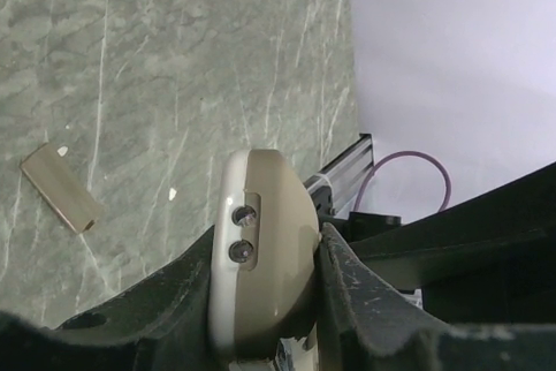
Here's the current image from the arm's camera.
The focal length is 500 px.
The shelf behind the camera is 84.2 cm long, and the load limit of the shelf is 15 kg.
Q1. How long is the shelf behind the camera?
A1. The shelf behind the camera is 84.2 cm long.

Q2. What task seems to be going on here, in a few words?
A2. Holding or moving a beige and white object

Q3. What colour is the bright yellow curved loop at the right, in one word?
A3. Purple

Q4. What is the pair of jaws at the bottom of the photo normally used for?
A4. Gripping and holding things

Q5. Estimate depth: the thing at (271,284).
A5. 10 centimeters

